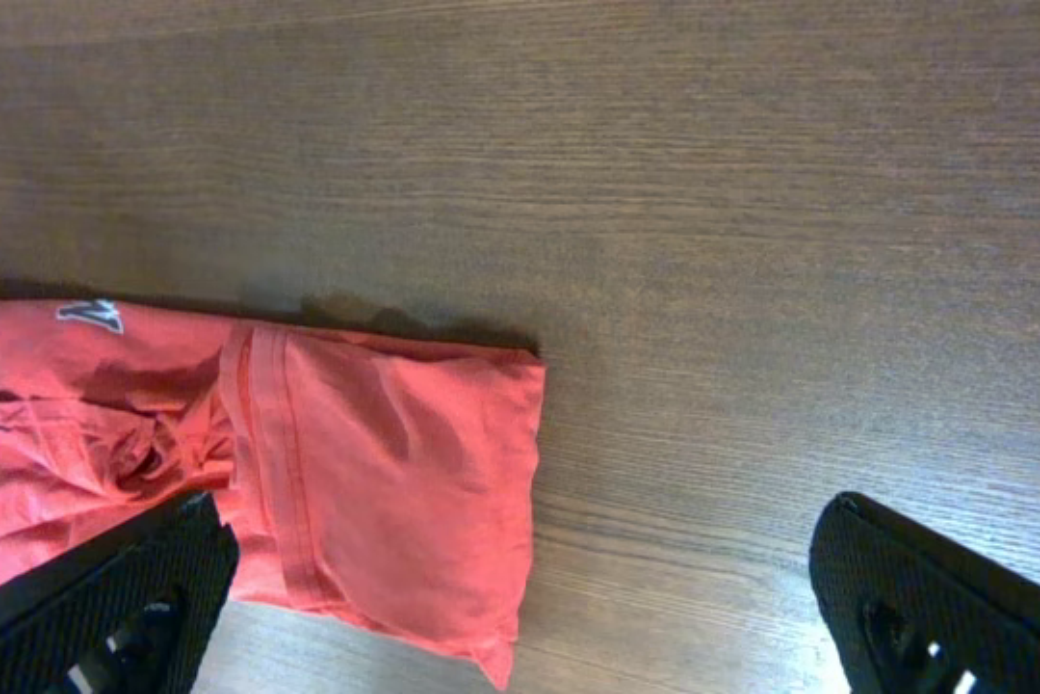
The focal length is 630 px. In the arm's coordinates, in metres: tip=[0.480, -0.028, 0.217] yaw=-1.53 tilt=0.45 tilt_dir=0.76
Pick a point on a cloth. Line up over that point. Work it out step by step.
Cloth: pixel (353, 434)
Going straight down, the gripper lands at: (662, 374)
Error right in the image ~ -0.145 m
Error up in the image ~ -0.030 m
Image right, in the arm's axes = (cos(yaw), sin(yaw)) = (cos(-1.53), sin(-1.53)) = (0.041, -0.999)
Image up, in the arm's axes = (-sin(yaw), cos(yaw)) = (0.999, 0.041)
Move = error right * image right + error up * image up = -0.145 * (0.041, -0.999) + (-0.030) * (0.999, 0.041) = (-0.036, 0.144) m
Goal = tip + move = (0.480, -0.028) + (-0.036, 0.144) = (0.444, 0.116) m
Length of the move = sqrt((-0.036)**2 + 0.144**2) = 0.148 m
Already lined up (within 0.02 m)? 0.148 >= 0.02, so no
